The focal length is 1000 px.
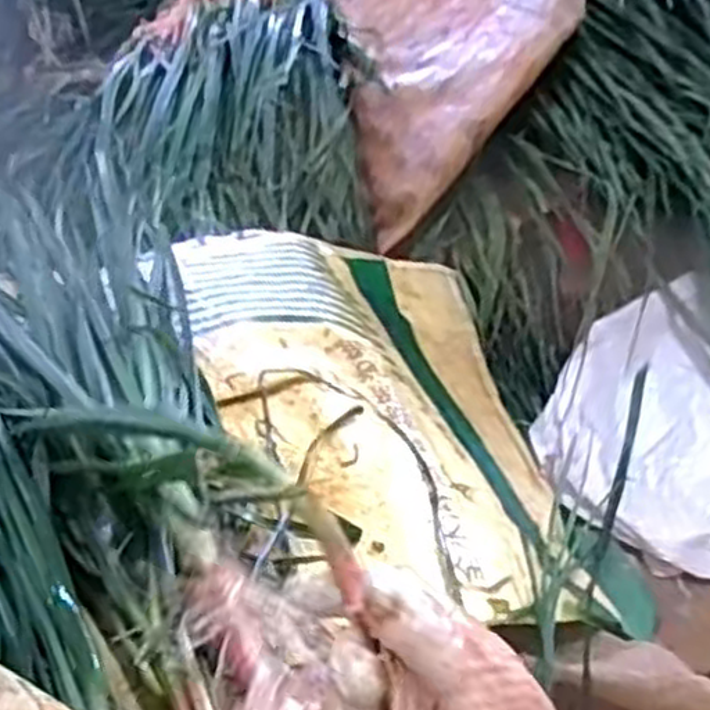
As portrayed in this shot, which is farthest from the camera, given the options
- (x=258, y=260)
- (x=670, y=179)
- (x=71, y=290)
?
(x=670, y=179)

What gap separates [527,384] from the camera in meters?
1.02

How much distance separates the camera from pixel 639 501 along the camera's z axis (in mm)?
905

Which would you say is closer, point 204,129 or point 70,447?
point 70,447

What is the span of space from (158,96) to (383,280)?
33.2 centimetres

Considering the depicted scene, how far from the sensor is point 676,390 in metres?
0.96

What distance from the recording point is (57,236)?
0.78 metres

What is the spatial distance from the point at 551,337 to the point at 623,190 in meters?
0.16

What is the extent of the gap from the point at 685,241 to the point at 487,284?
19.0cm

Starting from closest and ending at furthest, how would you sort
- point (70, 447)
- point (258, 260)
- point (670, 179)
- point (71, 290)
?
point (70, 447) < point (71, 290) < point (258, 260) < point (670, 179)

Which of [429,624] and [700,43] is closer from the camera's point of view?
[429,624]

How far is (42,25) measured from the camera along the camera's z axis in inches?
55.08

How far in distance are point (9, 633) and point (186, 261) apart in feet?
1.35

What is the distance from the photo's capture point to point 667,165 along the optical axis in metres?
0.95

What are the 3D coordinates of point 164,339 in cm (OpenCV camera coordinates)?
(-12.8, -0.9, 67.4)

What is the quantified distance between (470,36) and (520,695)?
0.87 m

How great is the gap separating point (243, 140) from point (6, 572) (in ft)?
1.95

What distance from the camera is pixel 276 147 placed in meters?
1.02

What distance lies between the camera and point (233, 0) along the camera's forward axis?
3.883 ft

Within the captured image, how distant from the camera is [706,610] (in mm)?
866

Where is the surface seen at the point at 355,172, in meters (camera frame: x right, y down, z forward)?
(0.001, -0.176, 1.017)

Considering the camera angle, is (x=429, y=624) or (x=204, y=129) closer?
(x=429, y=624)

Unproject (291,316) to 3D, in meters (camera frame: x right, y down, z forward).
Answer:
(-0.048, -0.027, 0.769)
